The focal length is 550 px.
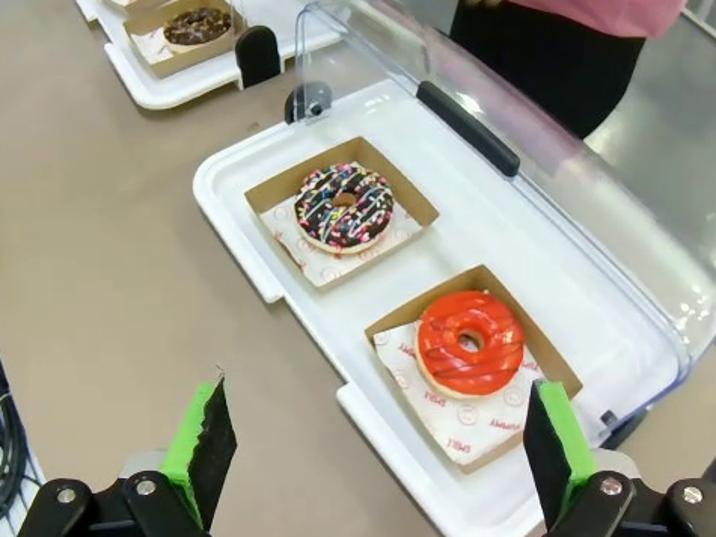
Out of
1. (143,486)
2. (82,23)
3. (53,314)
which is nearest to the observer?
(143,486)

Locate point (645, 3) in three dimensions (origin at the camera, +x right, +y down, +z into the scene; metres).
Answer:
(0.380, -0.345, 0.589)

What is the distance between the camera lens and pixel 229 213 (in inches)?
20.81

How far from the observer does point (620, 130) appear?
2.00 m

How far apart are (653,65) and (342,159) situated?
241.5 centimetres

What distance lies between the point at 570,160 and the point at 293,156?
0.32 meters

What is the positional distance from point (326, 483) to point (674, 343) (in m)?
0.28

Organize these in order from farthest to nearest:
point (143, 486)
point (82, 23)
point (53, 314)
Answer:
point (82, 23), point (53, 314), point (143, 486)

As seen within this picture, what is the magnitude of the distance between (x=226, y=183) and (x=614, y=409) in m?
0.43

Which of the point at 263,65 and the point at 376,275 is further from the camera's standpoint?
the point at 263,65

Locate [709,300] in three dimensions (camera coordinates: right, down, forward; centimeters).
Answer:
(23.2, 2.4, 30.9)

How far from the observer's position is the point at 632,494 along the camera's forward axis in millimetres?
88

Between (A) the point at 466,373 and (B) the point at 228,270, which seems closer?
(A) the point at 466,373

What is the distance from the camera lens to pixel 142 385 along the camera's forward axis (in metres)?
0.44

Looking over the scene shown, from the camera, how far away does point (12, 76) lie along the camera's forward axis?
657 mm

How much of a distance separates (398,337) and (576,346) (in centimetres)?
17.0

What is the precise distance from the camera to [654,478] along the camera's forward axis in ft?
1.36

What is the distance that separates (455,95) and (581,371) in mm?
271

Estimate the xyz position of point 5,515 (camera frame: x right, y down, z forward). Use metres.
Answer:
(-0.405, 0.288, 0.490)

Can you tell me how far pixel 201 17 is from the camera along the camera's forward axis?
67.5 centimetres

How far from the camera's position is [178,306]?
48.6 centimetres

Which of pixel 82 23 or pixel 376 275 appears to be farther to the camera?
pixel 82 23

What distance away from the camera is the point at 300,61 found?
49.5cm
